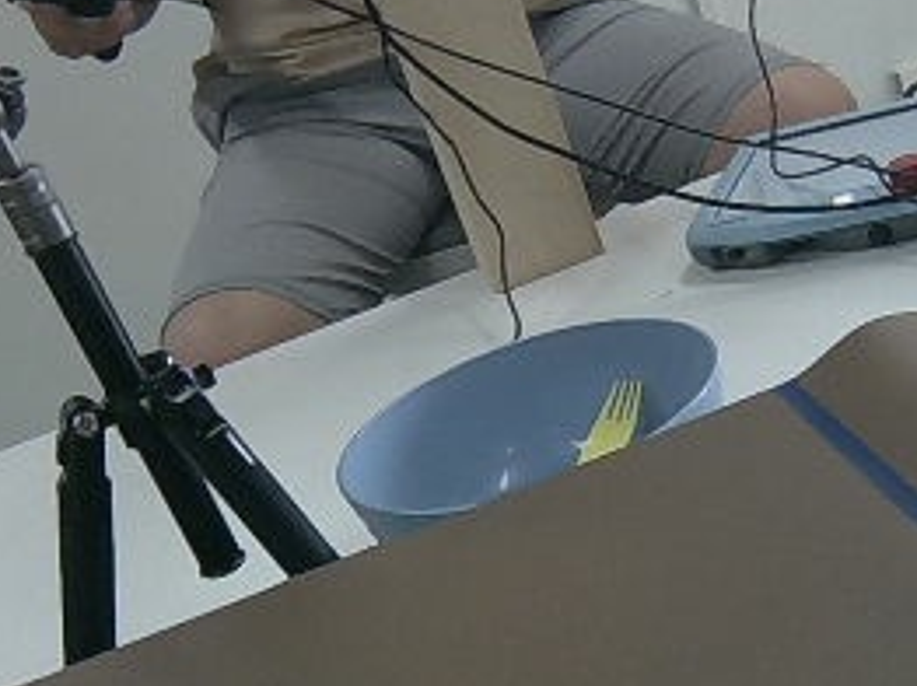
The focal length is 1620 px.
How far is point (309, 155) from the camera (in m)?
1.533
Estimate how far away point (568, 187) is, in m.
1.253
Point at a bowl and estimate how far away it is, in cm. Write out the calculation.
Pixel: (491, 428)
Edge pixels: (340, 489), (708, 336)
Apparent size = sqrt((708 - 340)^2 + (489 - 336)^2) = 399 px
Physical size ≈ 19.9 cm
Depth = focal length * physical size / apparent size = 1620 * 19.9 / 399 = 80.8 cm
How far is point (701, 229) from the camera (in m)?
1.171
